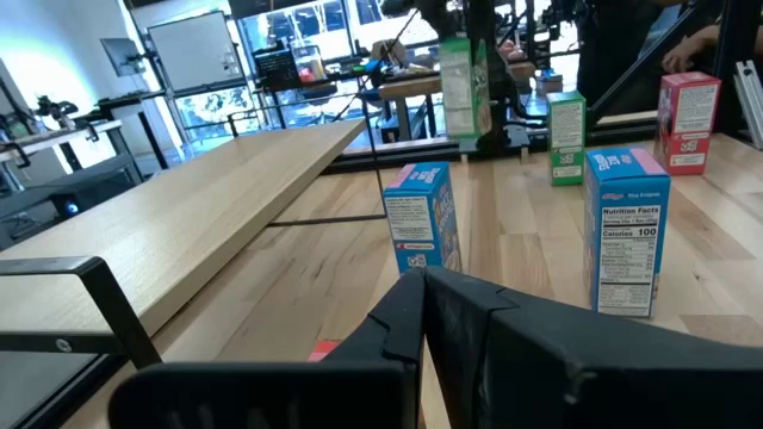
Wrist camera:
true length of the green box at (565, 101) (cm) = 13
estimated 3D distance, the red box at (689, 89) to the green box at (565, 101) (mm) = 141
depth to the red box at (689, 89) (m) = 0.47
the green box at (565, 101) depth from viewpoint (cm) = 50
